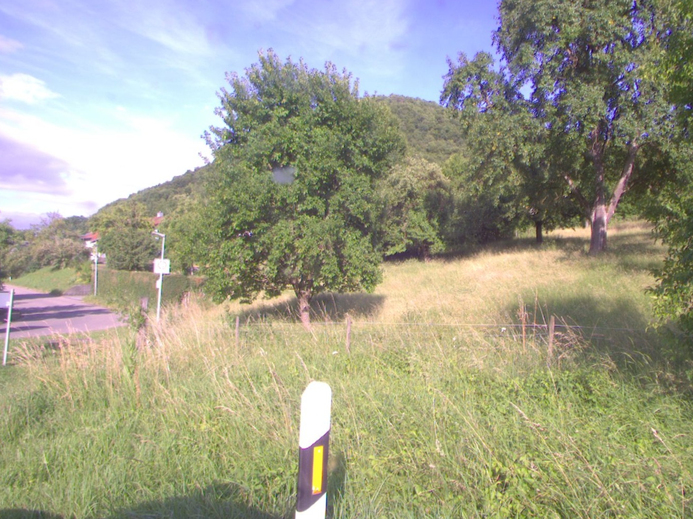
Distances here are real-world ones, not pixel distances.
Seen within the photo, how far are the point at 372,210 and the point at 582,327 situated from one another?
624 centimetres

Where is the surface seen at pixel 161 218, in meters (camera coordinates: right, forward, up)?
(-26.74, 79.49, 5.69)

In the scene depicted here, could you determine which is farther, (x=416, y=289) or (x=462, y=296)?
(x=416, y=289)

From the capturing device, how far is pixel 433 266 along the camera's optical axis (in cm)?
3304

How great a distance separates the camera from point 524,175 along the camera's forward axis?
28434mm

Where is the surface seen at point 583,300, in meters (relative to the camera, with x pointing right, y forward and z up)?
(6.95, 14.39, -1.16)

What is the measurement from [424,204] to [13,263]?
82.7ft

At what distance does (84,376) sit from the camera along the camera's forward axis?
252 inches

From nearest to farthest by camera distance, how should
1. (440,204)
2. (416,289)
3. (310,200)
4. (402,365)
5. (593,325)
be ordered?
(402,365), (593,325), (310,200), (416,289), (440,204)

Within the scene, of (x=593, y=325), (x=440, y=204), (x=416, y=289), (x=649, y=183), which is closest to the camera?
(x=593, y=325)

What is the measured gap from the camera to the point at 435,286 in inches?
1019

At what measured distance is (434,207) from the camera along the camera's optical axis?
118ft

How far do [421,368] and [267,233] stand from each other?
7.23 meters

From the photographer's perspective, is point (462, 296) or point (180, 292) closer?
point (462, 296)

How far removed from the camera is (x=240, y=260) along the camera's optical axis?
1362 cm

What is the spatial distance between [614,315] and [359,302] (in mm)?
13144

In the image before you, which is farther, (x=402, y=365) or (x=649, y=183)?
(x=649, y=183)

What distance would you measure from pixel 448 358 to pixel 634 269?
50.5 ft

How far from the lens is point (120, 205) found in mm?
67733

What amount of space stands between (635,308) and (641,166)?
21.3 meters

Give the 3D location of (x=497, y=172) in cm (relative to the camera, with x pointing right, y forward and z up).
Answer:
(854, 2856, 473)

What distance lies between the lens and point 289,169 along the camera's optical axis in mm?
15587

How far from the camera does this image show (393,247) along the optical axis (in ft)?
147
